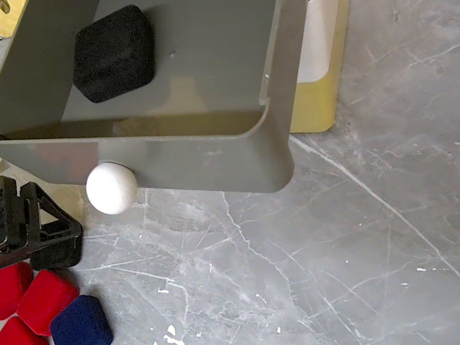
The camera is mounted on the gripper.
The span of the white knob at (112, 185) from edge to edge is 2.9 cm.
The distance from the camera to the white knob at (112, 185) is 19.5 cm.
